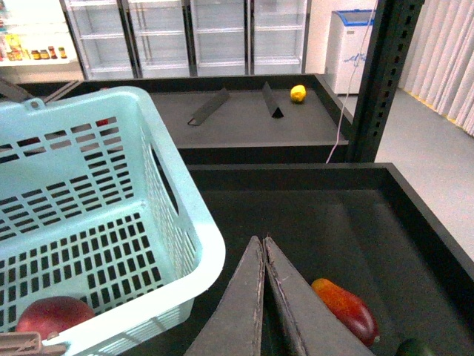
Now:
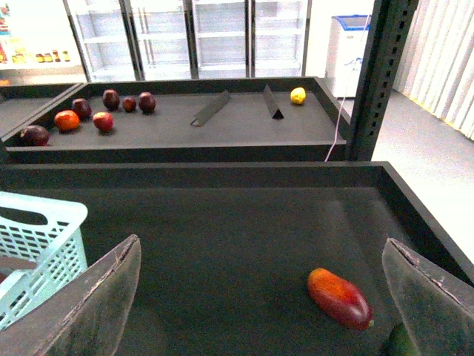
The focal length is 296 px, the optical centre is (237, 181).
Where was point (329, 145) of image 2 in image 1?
[331, 146]
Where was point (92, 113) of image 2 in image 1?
hidden
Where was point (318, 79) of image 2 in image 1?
[319, 76]
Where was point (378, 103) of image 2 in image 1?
[382, 103]
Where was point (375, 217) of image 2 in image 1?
[379, 222]
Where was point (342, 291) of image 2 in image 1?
[345, 305]
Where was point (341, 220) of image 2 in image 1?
[343, 225]
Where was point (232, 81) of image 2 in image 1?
[230, 79]
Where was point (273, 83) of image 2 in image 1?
[273, 80]
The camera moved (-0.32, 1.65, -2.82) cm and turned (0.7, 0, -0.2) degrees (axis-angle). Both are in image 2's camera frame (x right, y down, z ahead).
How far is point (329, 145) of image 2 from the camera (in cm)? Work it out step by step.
Match in image 1: (331, 146)
Lens distortion: small
Without the rotation = (331, 146) rotated by (-0.7, 0, 0.2) degrees = (331, 150)
Disparity in y = 150 - 145 = 5 px, too small to triangulate
Depth ≈ 86.3 cm
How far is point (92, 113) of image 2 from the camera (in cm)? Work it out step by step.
Match in image 1: hidden, so can't triangulate
Depth ≈ 131.2 cm
